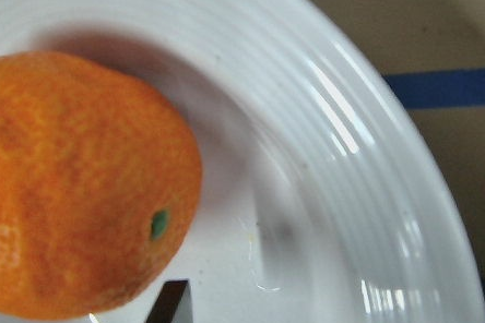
If this photo were printed on thin paper and viewed from the back against a light, which side would the plate at (323,258) be on, left or right? left
To back away from the orange at (69,165), should the gripper move toward the left or right side of the image? right
Suppose the left side of the image were blacked out. Would the orange at (69,165) be hidden? yes
